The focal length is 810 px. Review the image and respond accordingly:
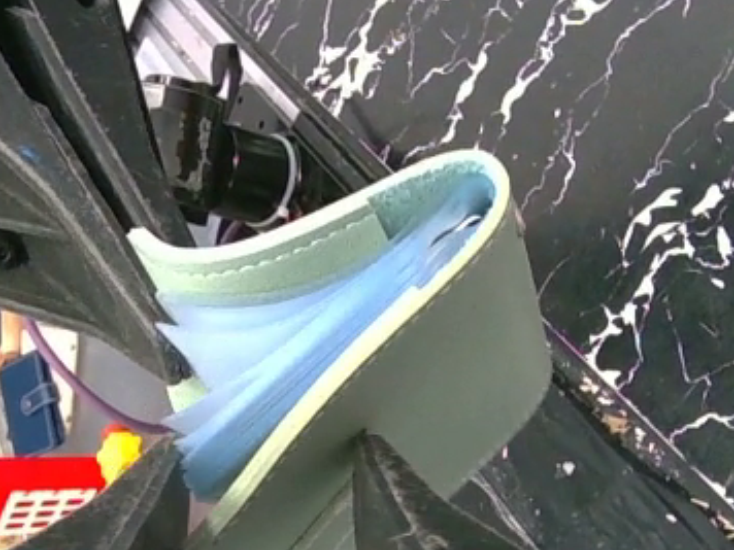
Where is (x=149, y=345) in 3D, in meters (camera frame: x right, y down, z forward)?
(-0.041, 0.013, 0.148)

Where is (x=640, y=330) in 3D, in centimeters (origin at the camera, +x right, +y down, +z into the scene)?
(12.1, 2.6, 37.3)

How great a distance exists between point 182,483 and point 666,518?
0.941 ft

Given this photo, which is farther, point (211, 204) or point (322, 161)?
point (322, 161)

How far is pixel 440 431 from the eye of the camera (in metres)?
0.150

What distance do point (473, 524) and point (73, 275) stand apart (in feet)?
0.359

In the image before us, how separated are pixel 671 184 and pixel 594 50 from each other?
0.270ft

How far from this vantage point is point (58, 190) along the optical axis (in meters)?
0.150

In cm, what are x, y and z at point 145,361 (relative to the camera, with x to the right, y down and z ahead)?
(-4.3, 1.7, 15.4)

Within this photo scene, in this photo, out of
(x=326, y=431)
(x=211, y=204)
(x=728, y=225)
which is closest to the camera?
(x=326, y=431)

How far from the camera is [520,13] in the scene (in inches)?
17.73

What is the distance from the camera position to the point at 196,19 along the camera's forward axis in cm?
69.8

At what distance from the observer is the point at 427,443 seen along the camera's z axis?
0.149 meters

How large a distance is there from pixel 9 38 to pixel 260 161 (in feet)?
1.196

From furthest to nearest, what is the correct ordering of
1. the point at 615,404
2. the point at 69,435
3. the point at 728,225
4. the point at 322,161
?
the point at 69,435 > the point at 322,161 > the point at 615,404 > the point at 728,225

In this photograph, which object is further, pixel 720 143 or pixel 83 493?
pixel 83 493

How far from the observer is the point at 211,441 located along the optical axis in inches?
4.86

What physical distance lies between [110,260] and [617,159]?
11.83 inches

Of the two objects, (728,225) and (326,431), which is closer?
(326,431)

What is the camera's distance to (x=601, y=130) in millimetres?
404

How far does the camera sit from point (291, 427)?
12.2cm

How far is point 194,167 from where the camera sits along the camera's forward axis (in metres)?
0.476

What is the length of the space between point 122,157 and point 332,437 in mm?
71
